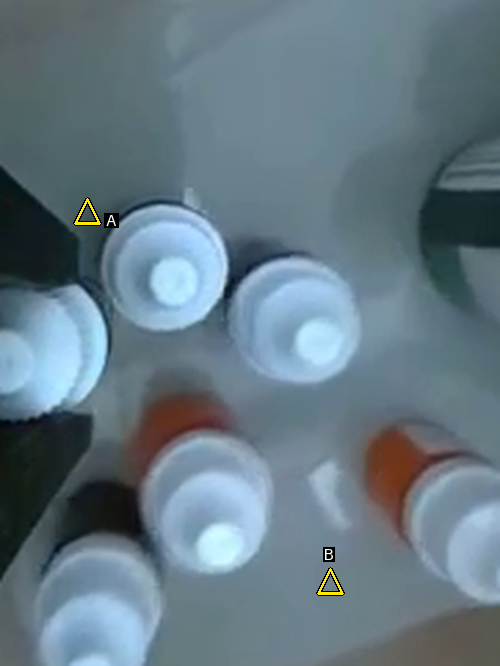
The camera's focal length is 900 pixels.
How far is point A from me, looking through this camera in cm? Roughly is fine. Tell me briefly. 15 cm from the camera.
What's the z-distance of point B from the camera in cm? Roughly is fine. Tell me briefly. Approximately 17 cm.
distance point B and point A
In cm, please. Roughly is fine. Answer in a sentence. I get 8 cm.
